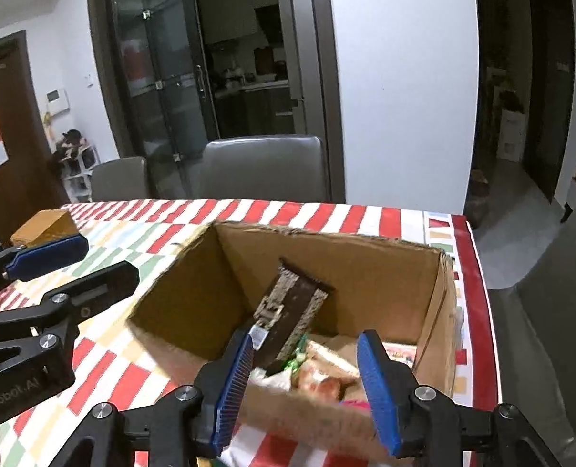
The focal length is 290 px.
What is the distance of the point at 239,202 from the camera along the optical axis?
0.666 metres

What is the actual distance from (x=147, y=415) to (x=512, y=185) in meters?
2.934

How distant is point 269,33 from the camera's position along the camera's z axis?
9.682 feet

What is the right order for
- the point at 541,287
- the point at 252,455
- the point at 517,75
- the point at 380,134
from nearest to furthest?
the point at 252,455
the point at 541,287
the point at 380,134
the point at 517,75

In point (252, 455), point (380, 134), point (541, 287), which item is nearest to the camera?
point (252, 455)

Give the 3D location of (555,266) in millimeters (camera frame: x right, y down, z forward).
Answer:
(587, 57, 445)

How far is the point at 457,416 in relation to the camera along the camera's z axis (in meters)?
0.058

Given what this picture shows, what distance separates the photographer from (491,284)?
1233 mm

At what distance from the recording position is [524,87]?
210.7 centimetres

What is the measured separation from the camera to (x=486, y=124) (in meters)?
2.723

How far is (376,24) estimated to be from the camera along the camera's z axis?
92.0cm

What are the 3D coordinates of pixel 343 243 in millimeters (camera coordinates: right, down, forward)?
(47, 9, 248)

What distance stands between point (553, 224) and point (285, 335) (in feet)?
7.780

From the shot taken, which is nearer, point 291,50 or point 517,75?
point 291,50

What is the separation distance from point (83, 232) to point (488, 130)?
371.7cm

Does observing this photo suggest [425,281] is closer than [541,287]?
Yes

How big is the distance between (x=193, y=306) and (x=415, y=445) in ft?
0.840

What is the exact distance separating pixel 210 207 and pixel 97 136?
5.888ft

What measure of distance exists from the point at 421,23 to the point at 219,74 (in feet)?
10.471

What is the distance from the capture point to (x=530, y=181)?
7.057ft

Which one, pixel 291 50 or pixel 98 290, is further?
pixel 291 50

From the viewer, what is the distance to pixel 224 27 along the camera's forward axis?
2.954m

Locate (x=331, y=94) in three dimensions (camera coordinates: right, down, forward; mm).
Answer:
(178, -606, 1169)
